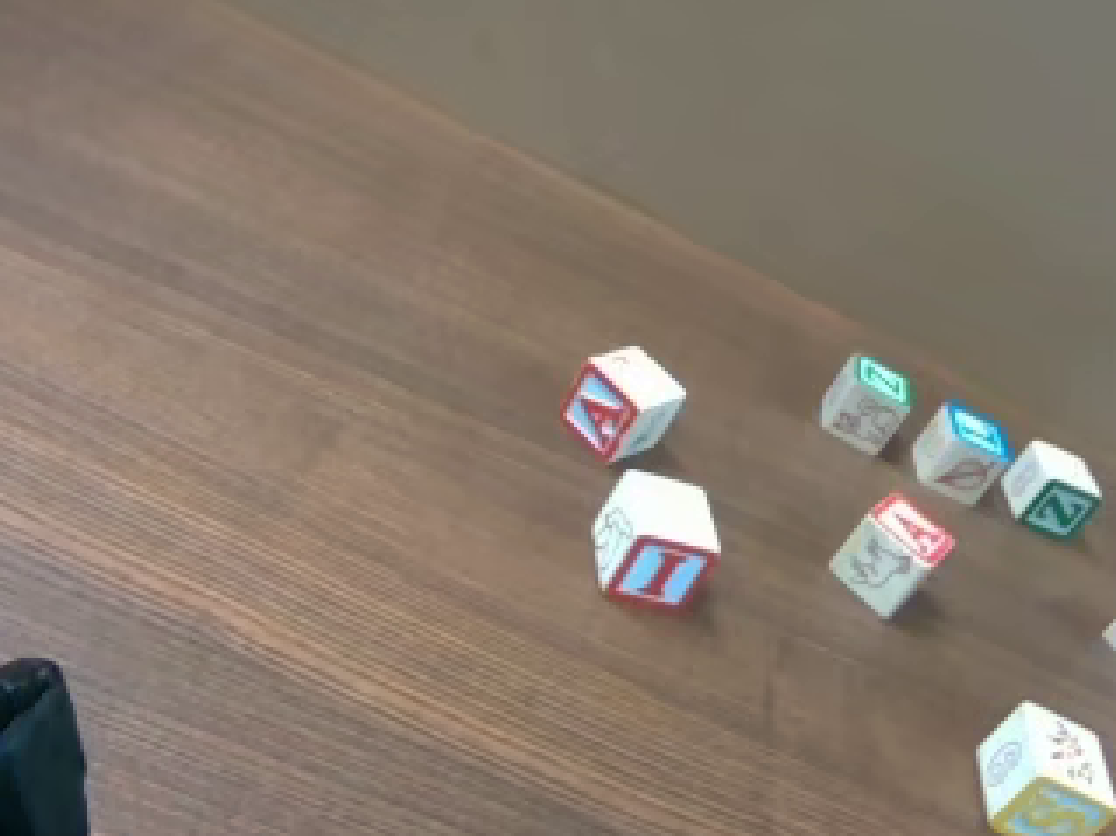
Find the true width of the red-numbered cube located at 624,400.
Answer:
It measures about 3.6 centimetres.
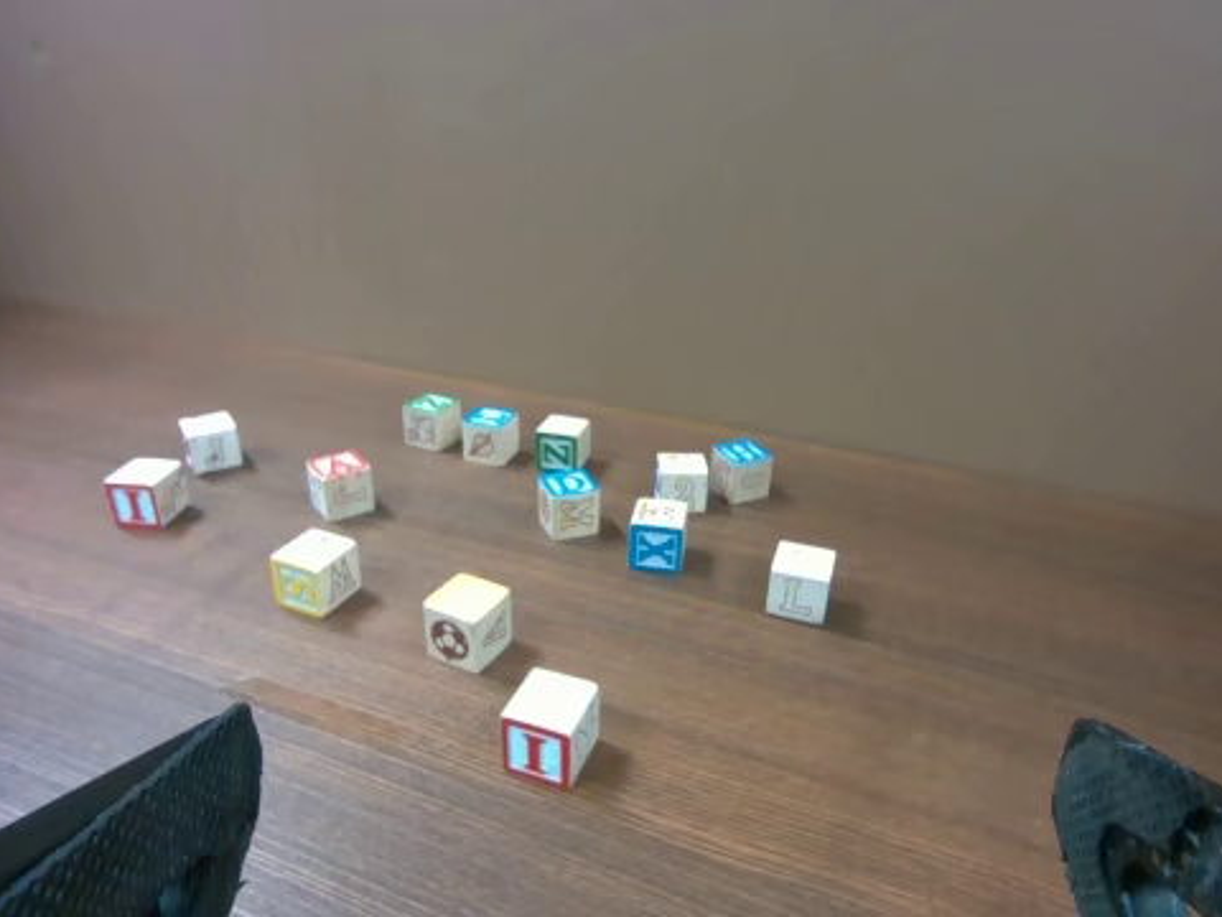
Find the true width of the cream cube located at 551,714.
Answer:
It measures about 4.1 centimetres.
